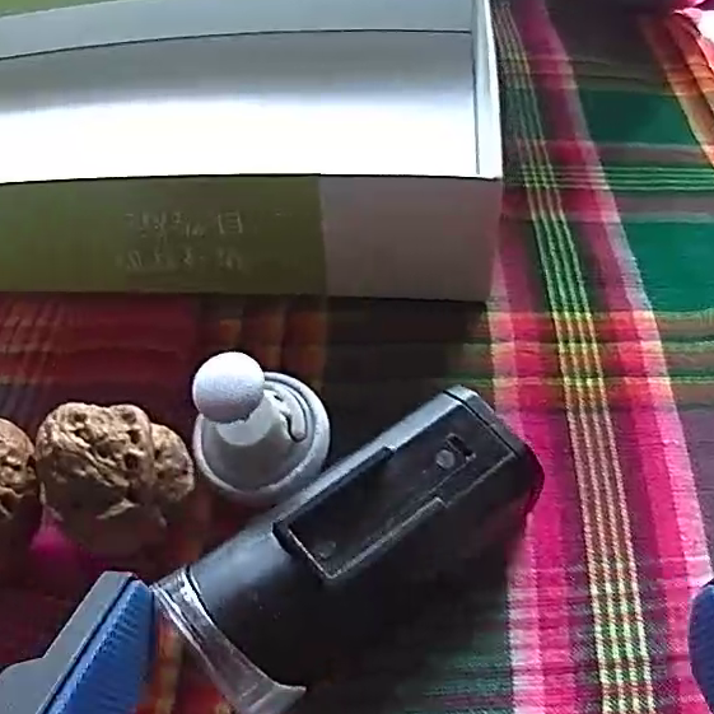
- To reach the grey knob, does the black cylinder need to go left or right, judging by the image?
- Left.
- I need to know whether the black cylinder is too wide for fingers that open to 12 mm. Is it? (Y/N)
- Y.
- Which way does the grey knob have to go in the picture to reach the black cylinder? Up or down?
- Down.
